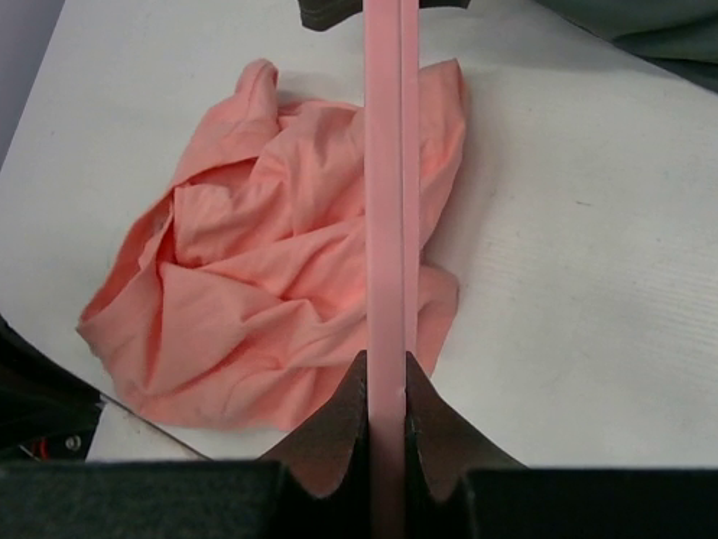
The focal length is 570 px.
the point at (293,138) z-depth = 15 inches
the point at (148,412) behind the point at (584,400) (depth) = 3 inches
the point at (113,124) distance from lens = 25 inches
the point at (249,416) depth value = 16 inches
depth to the point at (708,337) = 12 inches
